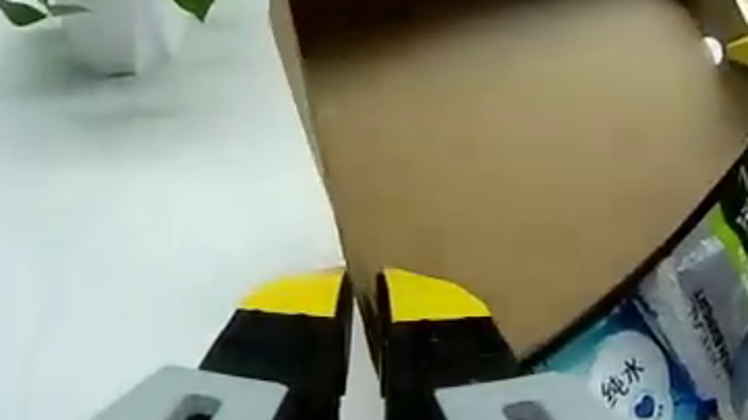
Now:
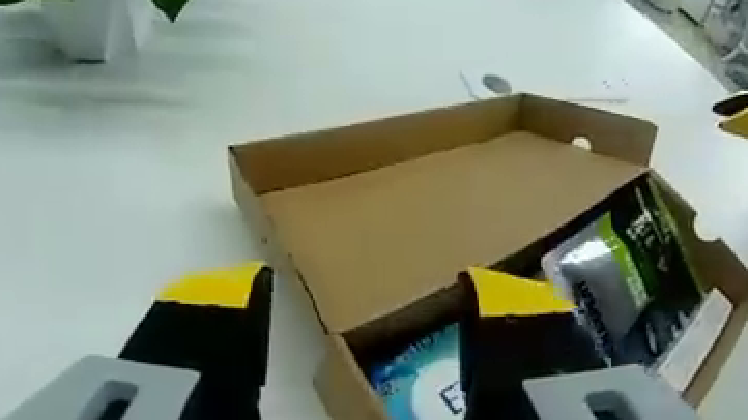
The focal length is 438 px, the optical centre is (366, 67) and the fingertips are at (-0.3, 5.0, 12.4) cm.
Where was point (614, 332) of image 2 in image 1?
[731, 339]
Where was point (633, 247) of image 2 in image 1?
[744, 237]
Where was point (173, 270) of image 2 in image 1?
[246, 279]
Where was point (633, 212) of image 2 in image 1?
[740, 196]
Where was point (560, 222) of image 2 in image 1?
[676, 223]
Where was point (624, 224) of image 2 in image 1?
[734, 212]
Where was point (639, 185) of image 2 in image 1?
[743, 163]
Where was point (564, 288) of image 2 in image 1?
[681, 298]
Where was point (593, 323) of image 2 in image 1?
[712, 335]
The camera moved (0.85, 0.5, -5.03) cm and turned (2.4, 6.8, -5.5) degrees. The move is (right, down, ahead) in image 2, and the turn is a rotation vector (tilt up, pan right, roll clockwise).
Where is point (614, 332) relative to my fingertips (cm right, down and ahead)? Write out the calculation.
In image 1: (731, 339)
Lens distortion: too large to triangulate
Depth by eye ≈ 19.8 cm
Right of the camera ≈ 15.1 cm
Down from the camera ≈ 16.2 cm
From the fingertips = (right, down, depth) − fingertips = (15.1, 16.2, 19.8) − (-0.3, 5.0, 12.4) = (15.4, 11.2, 7.4) cm
Between the fingers? no
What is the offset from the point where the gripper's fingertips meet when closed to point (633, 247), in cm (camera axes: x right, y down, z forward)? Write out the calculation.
In image 1: (744, 237)
Lens distortion: too large to triangulate
Depth by eye ≈ 24.2 cm
Right of the camera ≈ 18.4 cm
Down from the camera ≈ 12.4 cm
From the fingertips = (right, down, depth) − fingertips = (18.4, 12.4, 24.2) − (-0.3, 5.0, 12.4) = (18.7, 7.4, 11.8) cm
Between the fingers? no
